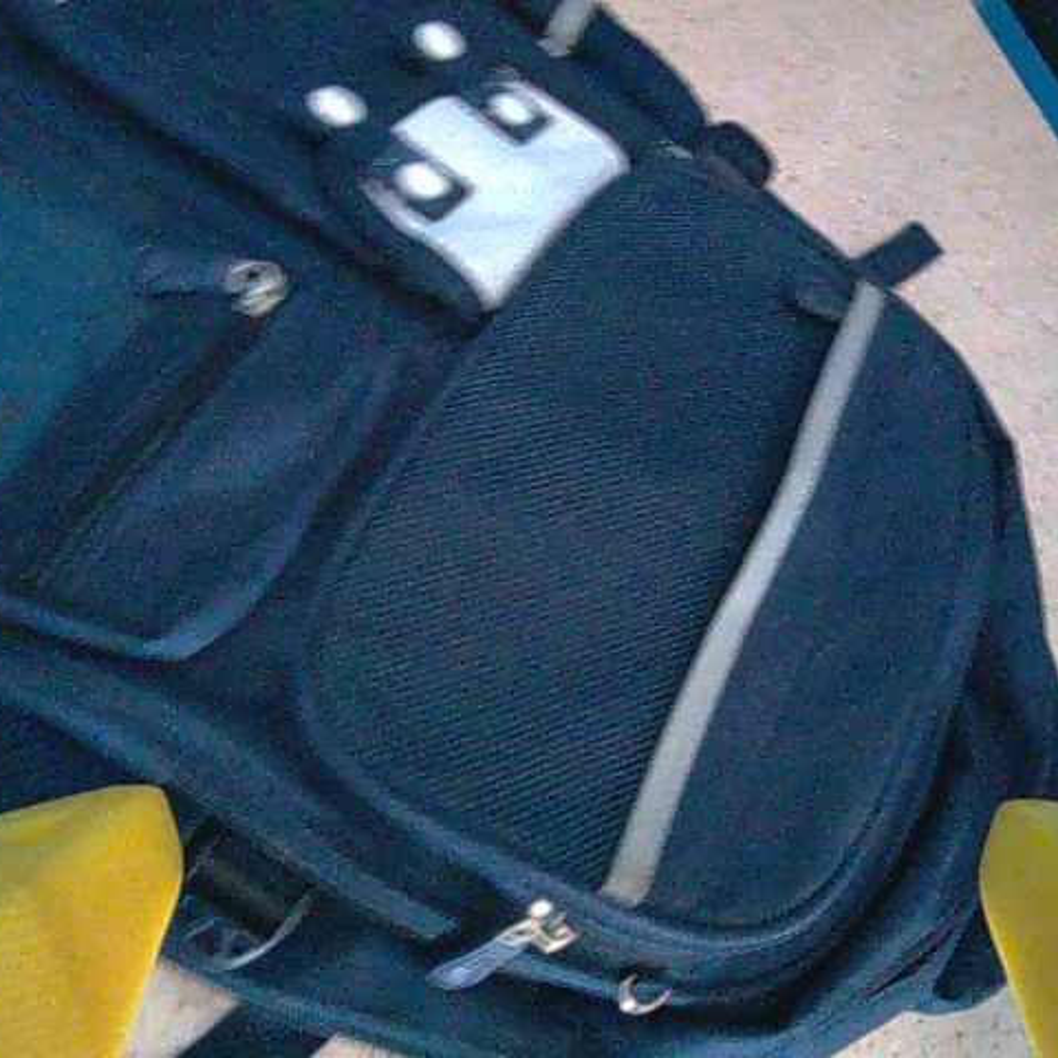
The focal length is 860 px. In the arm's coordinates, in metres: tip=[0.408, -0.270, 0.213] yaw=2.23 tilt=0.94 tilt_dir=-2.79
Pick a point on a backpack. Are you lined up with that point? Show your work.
Backpack: at (397, 463)
Going straight down, the gripper lands at: (376, 872)
Offset right in the image ~ -0.007 m (measured in the arm's xy plane; from this camera angle, the point appears right of the landing spot)
Offset up in the image ~ 0.098 m
Image right, in the arm's axes = (cos(yaw), sin(yaw)) = (cos(2.23), sin(2.23)) = (-0.612, 0.790)
Image up, in the arm's axes = (-sin(yaw), cos(yaw)) = (-0.790, -0.612)
Move = offset right * image right + offset up * image up = -0.007 * (-0.612, 0.790) + 0.098 * (-0.790, -0.612) = (-0.073, -0.066) m
Goal = tip + move = (0.408, -0.270) + (-0.073, -0.066) = (0.335, -0.336) m
Length of the move = sqrt((-0.073)**2 + (-0.066)**2) = 0.098 m
Lined up (within 0.02 m)? 0.098 >= 0.02, so no
